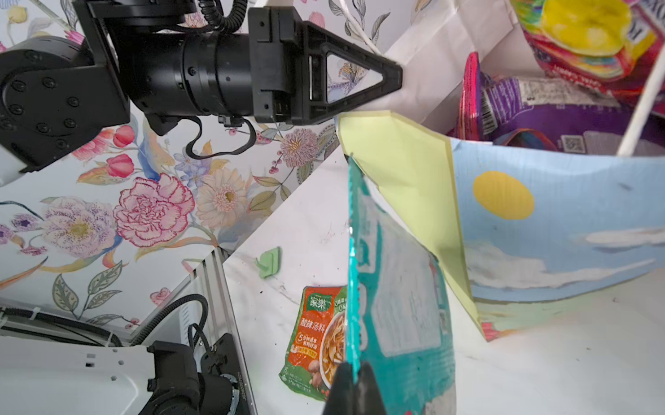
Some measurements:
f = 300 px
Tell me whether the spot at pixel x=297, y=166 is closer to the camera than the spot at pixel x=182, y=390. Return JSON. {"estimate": false}
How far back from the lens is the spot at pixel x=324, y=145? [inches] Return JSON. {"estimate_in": 27.5}
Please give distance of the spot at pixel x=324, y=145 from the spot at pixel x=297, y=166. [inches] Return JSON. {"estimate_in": 3.0}
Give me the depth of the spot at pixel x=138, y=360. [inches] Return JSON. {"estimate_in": 14.5}
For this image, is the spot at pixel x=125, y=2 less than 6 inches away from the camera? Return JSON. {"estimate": false}
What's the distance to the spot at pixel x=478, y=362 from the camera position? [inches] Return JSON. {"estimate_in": 12.4}
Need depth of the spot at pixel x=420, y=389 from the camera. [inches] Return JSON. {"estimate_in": 4.7}
